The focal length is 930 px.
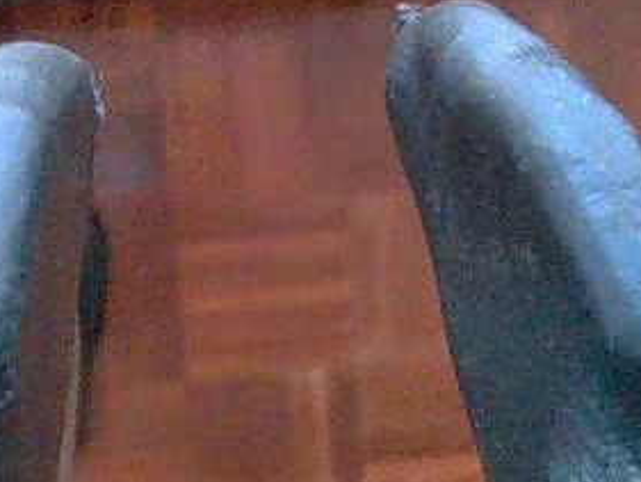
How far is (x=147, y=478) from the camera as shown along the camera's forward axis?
730 mm

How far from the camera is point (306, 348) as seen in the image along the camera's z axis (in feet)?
2.390

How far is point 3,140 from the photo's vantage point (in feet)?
0.222

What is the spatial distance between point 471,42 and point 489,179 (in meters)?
0.014

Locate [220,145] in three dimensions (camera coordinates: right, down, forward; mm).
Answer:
(-74, -72, 686)

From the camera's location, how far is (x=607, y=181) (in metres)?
0.065

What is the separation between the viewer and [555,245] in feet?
0.210

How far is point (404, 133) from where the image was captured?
0.311 ft

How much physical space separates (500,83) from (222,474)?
699 millimetres

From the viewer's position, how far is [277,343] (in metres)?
0.724

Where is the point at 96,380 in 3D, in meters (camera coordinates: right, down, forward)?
(-0.172, 0.107, 0.709)

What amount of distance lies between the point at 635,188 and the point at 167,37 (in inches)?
24.84

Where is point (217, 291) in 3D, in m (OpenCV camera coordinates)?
(-0.078, 0.038, 0.708)

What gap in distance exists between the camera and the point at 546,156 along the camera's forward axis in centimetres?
6.7

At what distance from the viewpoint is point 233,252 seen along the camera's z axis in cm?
70.4
